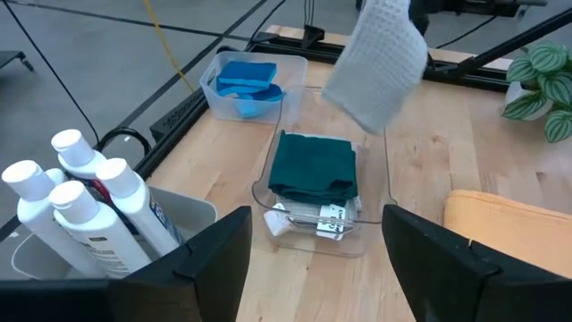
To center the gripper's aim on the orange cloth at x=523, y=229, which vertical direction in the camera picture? down
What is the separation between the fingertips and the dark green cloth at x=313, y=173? 30.9 cm
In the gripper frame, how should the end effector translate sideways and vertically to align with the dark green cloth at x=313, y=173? right 2.5 cm, down 10.1 cm
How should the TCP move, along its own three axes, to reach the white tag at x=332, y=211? right 5.2 cm, down 14.7 cm, forward 26.5 cm
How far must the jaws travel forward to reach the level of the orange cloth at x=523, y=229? 24.3 cm
